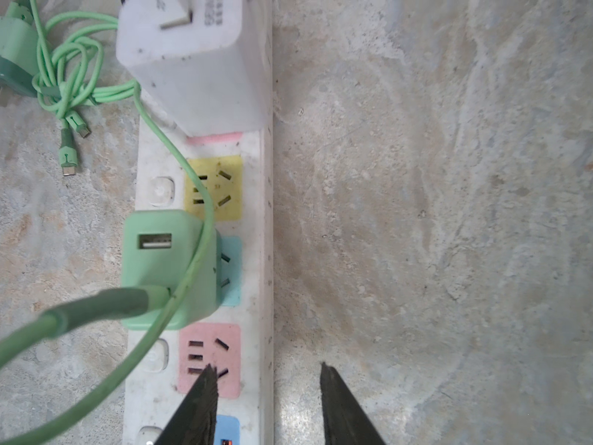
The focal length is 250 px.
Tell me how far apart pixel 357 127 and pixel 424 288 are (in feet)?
0.325

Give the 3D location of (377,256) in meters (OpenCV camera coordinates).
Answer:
(0.047, 0.019, 0.153)

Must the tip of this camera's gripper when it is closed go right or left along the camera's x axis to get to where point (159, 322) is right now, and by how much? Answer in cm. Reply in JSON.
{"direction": "left", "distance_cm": 2.9}

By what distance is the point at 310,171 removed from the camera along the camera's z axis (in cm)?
16.5

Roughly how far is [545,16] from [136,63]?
22.0cm

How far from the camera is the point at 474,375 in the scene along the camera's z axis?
140 mm

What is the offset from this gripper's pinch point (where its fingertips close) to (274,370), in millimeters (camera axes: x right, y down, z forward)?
(-2, 28, 56)

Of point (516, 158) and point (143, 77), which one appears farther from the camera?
point (516, 158)

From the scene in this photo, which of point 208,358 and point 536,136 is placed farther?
point 536,136

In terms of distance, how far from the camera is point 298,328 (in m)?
0.149

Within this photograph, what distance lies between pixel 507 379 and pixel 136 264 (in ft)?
0.611

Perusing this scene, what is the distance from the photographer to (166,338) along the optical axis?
12.4 centimetres

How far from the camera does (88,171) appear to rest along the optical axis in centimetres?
17.9

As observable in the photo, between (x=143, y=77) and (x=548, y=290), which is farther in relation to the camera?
(x=548, y=290)

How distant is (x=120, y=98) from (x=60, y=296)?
147 mm

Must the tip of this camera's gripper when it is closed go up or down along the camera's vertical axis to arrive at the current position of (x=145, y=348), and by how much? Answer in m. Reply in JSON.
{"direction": "up", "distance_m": 0.024}

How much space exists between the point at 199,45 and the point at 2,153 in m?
0.237

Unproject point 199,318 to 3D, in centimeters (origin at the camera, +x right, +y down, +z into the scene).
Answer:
(-3.8, 3.5, 9.2)

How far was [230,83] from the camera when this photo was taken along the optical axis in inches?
4.11

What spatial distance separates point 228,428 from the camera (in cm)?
11.4

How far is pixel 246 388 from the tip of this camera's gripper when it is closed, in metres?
0.036

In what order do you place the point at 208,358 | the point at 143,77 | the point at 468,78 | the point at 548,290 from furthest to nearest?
1. the point at 468,78
2. the point at 548,290
3. the point at 208,358
4. the point at 143,77

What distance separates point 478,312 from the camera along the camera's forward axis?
0.476 feet

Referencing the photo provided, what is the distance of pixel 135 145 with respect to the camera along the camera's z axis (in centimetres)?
17.9

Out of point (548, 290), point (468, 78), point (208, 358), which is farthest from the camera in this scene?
point (468, 78)

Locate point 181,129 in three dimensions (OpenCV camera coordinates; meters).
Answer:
(-0.069, -0.051, 0.144)

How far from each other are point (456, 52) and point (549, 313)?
0.146 m
